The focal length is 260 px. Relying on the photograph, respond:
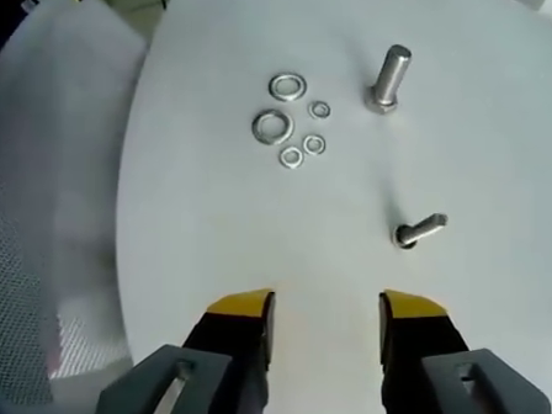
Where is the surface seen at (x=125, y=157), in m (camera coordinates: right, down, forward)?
(-0.148, -0.043, 0.220)

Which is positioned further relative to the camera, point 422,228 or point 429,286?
point 429,286

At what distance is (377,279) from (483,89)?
0.864 ft

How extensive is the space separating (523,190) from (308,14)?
331mm

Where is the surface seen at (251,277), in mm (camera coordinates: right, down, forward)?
(-18, 50, 180)

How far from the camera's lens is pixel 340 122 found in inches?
8.32

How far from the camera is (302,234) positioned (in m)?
0.186

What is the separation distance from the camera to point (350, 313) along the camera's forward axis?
0.167m

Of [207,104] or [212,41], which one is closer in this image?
[207,104]

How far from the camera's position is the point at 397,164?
196 mm

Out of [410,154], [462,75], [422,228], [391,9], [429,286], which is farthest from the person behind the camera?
[391,9]

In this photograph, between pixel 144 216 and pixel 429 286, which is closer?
pixel 429 286

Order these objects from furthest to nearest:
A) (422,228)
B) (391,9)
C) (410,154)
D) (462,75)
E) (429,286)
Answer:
(391,9)
(462,75)
(410,154)
(429,286)
(422,228)

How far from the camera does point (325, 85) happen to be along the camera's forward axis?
0.225 meters

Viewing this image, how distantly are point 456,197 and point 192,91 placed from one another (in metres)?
0.267

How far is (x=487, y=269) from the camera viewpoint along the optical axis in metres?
0.162

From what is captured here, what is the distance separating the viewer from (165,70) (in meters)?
0.250

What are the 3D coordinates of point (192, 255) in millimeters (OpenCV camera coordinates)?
(-63, 37, 188)

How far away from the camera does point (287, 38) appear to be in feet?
0.822

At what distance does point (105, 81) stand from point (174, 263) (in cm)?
22.3

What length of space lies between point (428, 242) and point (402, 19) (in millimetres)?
303

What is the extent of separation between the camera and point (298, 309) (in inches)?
6.73

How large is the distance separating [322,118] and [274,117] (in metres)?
0.042
